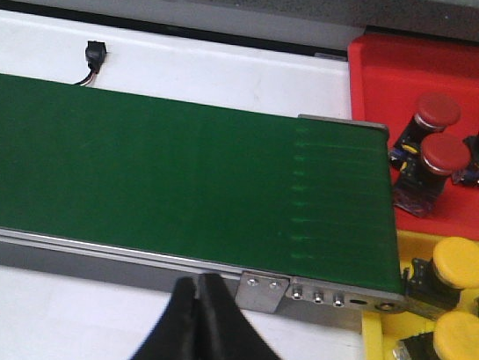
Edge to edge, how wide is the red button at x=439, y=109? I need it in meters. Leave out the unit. 0.036
